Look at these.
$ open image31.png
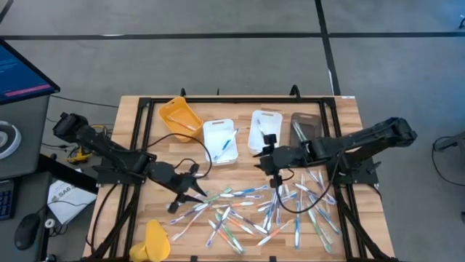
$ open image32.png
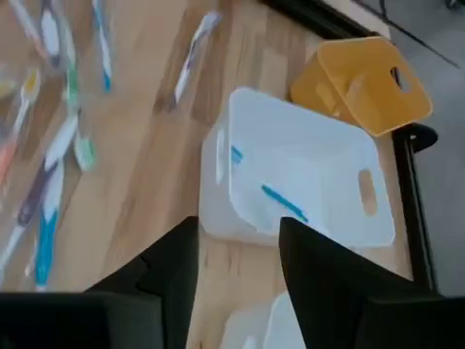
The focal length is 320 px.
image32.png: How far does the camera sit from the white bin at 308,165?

426 mm.

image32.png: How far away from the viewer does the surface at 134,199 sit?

298 mm.

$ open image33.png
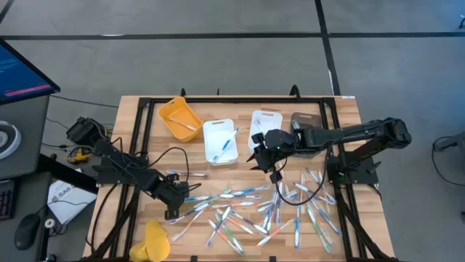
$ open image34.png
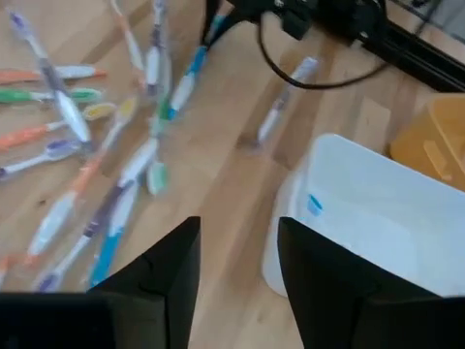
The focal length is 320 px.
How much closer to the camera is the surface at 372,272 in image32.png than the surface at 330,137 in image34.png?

219 mm.

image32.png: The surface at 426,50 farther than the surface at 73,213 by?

3069 mm.

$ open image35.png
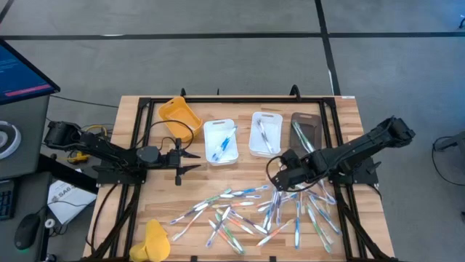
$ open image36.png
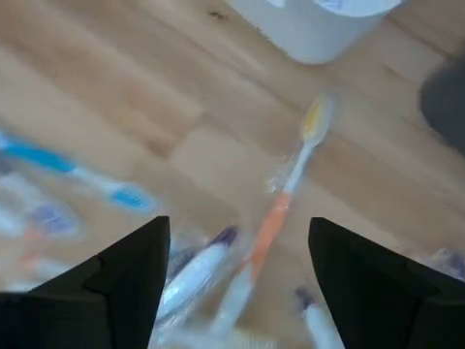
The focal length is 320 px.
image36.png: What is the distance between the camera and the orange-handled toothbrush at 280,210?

209 mm.

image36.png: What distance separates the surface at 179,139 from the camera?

213 mm.

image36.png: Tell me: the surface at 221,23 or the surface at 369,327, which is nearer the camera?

The surface at 369,327.

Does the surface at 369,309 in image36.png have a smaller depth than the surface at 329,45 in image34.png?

Yes.

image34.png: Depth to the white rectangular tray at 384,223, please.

365 mm.

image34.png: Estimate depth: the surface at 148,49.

371 mm.

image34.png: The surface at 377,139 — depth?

434 mm.

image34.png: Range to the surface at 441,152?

351 mm.

